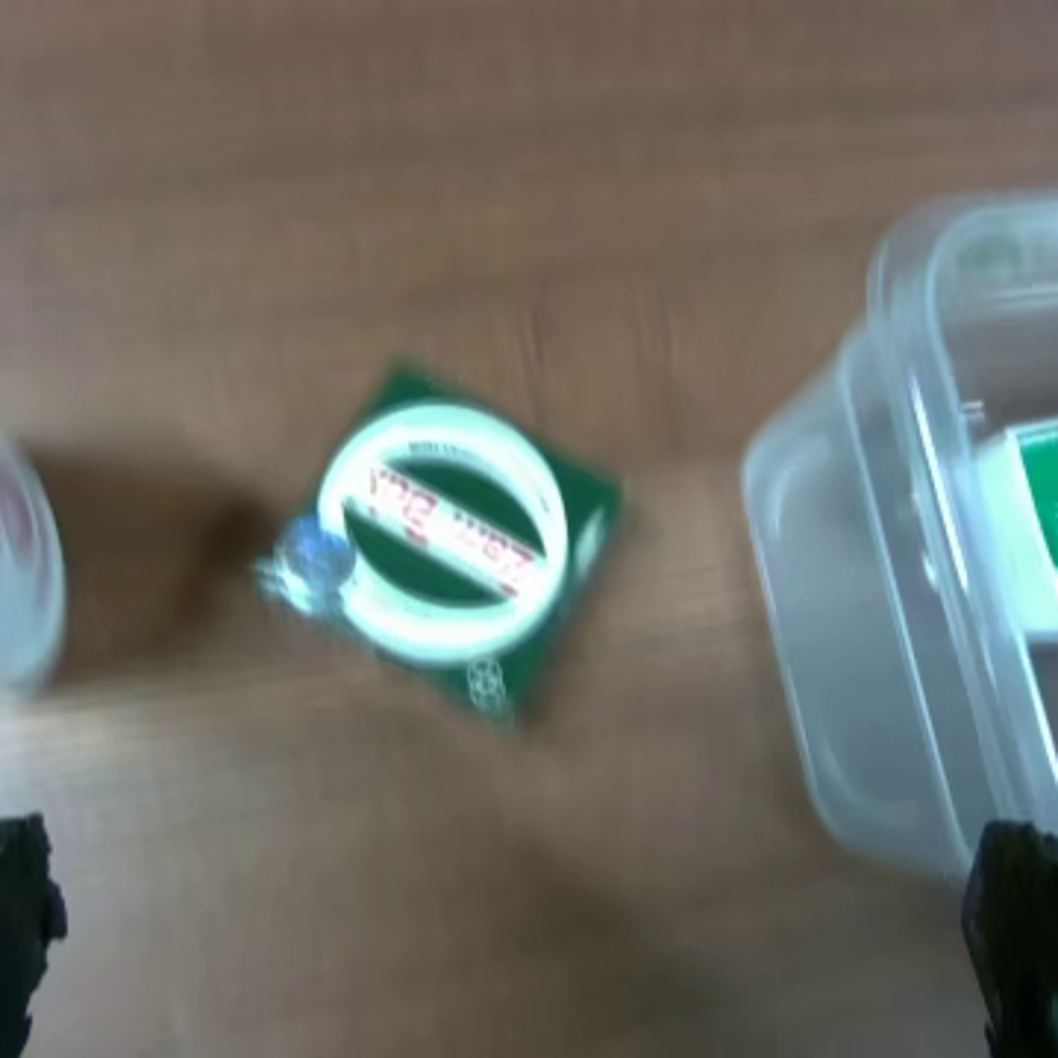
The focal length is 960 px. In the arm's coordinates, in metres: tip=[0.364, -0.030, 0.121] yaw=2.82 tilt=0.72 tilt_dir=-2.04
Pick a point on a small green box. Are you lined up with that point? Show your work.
Small green box: at (439, 553)
Going straight down, the gripper lands at: (434, 816)
Error right in the image ≈ -0.002 m
Error up in the image ≈ 0.057 m
Image right, in the arm's axes = (cos(yaw), sin(yaw)) = (cos(2.82), sin(2.82)) = (-0.949, 0.316)
Image up, in the arm's axes = (-sin(yaw), cos(yaw)) = (-0.316, -0.949)
Move = error right × image right + error up × image up = -0.002 × (-0.949, 0.316) + 0.057 × (-0.316, -0.949) = (-0.016, -0.055) m
Goal = tip + move = (0.364, -0.030) + (-0.016, -0.055) = (0.348, -0.085) m
Distance to move = √((-0.016)² + (-0.055)²) = 0.057 m
Lined up (within 0.02 m)? 0.057 ≥ 0.02, so no
